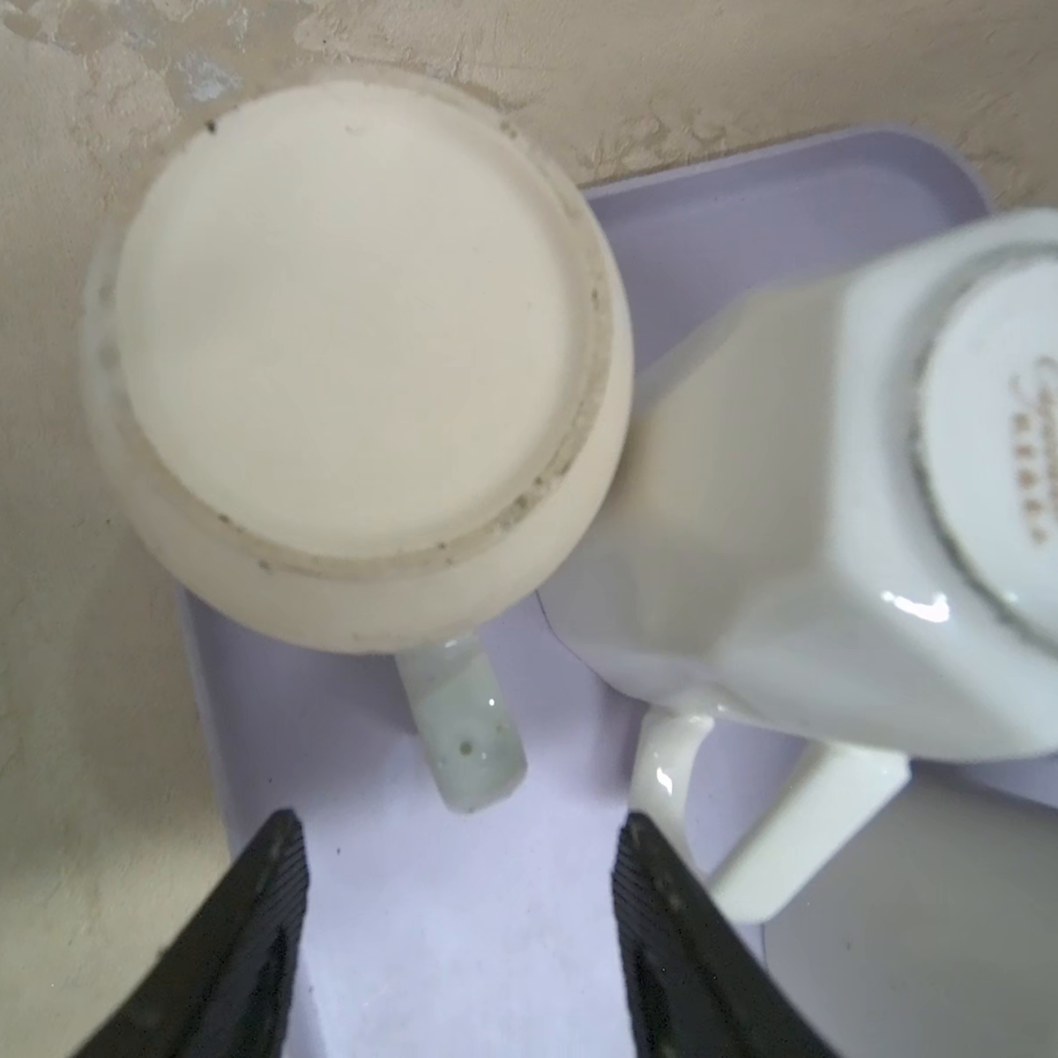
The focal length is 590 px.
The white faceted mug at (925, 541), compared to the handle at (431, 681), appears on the right side in the image.
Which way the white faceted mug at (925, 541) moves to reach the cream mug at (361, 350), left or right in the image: left.
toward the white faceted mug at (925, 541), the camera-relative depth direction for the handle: closer
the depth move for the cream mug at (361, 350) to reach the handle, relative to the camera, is farther
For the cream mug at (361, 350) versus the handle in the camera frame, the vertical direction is up.
